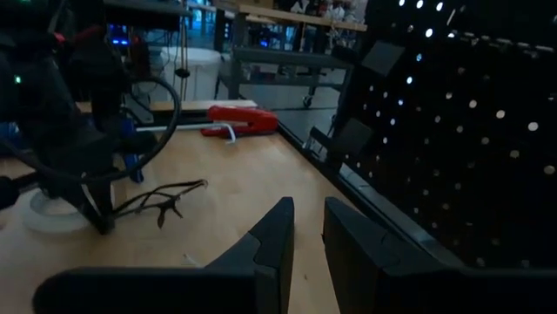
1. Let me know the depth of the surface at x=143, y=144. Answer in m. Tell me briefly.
The surface at x=143, y=144 sits 0.359 m from the camera.
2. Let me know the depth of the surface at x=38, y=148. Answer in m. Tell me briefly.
The surface at x=38, y=148 sits 0.276 m from the camera.
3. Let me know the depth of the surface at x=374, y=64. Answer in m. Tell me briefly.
The surface at x=374, y=64 sits 0.431 m from the camera.
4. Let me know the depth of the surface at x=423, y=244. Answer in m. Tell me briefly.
The surface at x=423, y=244 sits 0.403 m from the camera.
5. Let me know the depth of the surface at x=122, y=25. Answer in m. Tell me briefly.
The surface at x=122, y=25 sits 0.890 m from the camera.
